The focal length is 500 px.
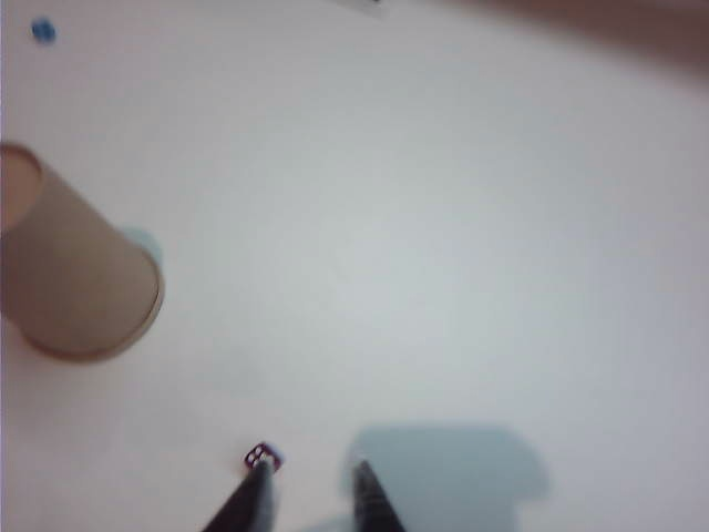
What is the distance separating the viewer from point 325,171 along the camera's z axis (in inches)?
12.44

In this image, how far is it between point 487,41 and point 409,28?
0.061 meters

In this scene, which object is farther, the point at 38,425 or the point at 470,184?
the point at 470,184

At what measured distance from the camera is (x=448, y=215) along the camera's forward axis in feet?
0.972

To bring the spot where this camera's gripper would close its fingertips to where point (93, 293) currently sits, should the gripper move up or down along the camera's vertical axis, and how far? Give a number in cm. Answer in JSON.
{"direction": "up", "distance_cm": 2.4}

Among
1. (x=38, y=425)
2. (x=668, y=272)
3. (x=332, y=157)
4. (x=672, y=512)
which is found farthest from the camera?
(x=332, y=157)

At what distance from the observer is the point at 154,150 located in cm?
32.8

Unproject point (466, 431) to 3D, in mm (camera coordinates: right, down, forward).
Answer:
(49, 77, 234)

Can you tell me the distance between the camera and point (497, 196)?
302 mm

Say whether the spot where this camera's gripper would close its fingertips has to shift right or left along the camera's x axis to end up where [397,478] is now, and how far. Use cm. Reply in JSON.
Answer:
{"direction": "right", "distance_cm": 2.5}

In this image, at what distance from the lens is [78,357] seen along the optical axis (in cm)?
25.4

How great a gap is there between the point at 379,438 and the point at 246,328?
0.088m

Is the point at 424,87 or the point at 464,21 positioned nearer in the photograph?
the point at 424,87

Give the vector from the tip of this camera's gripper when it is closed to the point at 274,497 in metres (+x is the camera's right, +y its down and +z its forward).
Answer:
(-0.029, 0.065, 0.126)

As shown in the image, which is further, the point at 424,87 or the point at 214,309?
the point at 424,87

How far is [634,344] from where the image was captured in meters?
0.253

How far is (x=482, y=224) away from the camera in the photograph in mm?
293

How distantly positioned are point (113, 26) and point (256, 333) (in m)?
0.298

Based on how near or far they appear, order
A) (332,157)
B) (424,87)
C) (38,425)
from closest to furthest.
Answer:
1. (38,425)
2. (332,157)
3. (424,87)

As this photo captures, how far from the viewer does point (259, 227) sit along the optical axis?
29.5cm

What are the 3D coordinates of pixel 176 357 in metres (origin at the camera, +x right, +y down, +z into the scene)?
(-0.093, 0.047, 0.256)

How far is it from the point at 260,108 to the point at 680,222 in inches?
10.67

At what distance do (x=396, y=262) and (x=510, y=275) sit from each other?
62mm

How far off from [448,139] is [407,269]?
0.337 feet

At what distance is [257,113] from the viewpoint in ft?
1.128

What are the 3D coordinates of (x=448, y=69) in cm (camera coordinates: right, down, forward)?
(6.3, -14.0, 36.3)

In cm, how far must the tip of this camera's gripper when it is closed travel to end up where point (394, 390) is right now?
15.2
